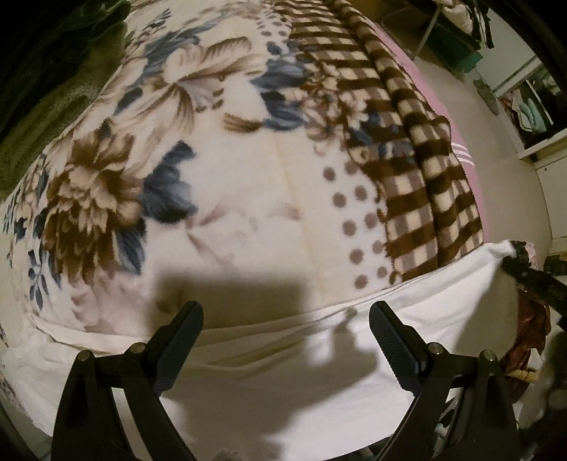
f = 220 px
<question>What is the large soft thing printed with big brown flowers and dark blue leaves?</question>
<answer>a blanket</answer>
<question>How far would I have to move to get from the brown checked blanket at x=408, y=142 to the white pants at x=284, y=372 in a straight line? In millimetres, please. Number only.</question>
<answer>327</answer>
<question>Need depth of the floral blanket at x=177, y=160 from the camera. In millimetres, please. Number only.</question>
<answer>206</answer>
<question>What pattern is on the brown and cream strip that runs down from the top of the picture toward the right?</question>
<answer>checks</answer>
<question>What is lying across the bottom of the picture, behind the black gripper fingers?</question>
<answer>a white garment</answer>
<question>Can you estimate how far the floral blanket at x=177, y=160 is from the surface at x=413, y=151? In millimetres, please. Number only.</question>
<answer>299</answer>
